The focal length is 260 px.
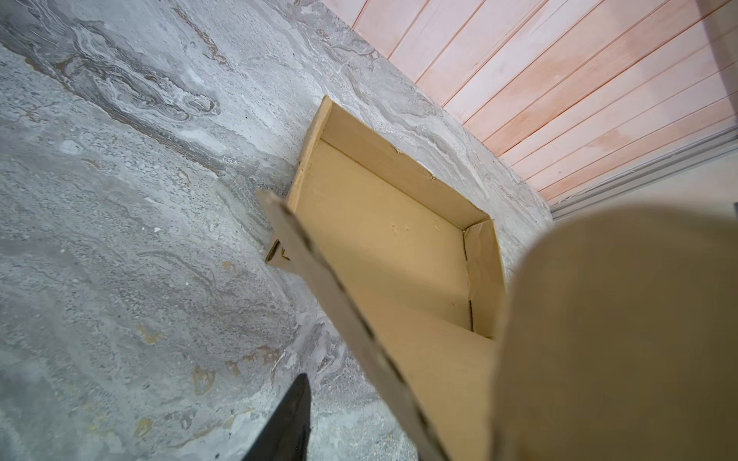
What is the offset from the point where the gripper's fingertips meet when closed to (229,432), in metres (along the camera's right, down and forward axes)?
(-0.085, 0.068, 0.075)

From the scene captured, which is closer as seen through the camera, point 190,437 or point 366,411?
point 190,437

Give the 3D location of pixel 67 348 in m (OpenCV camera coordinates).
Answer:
(-0.162, 0.057, 0.142)

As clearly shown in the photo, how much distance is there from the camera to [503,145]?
603 millimetres

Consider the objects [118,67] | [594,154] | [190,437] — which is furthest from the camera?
[594,154]

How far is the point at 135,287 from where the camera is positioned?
166 millimetres

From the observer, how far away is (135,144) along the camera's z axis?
0.636ft

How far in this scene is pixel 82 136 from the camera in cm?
17.7

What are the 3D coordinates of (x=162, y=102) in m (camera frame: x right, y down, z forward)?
(-0.166, -0.105, 0.215)

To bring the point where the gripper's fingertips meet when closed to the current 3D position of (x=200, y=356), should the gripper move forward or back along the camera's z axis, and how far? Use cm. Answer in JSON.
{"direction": "forward", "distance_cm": 8.0}

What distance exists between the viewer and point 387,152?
11.78 inches

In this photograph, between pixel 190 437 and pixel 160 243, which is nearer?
pixel 190 437

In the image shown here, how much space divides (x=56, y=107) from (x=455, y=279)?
399 millimetres

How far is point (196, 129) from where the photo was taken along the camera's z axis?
0.735 feet

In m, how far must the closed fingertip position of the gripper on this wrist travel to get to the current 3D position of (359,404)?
0.156

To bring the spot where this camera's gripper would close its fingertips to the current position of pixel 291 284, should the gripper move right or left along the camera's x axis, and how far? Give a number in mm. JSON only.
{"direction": "left", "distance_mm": 60}

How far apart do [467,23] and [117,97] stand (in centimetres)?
48.2

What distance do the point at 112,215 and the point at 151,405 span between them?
11.6 centimetres

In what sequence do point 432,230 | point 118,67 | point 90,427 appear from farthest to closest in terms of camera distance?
1. point 432,230
2. point 118,67
3. point 90,427

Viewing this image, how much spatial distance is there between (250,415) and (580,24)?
25.72 inches

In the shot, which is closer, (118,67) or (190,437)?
(190,437)

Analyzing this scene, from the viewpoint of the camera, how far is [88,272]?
0.514 feet

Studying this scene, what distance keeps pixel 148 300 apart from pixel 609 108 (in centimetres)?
77.6

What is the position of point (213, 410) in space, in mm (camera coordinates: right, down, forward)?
(-96, 105, 168)

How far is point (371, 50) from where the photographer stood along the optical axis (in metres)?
0.444

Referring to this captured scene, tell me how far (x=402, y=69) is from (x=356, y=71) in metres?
0.134

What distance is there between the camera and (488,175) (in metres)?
0.551
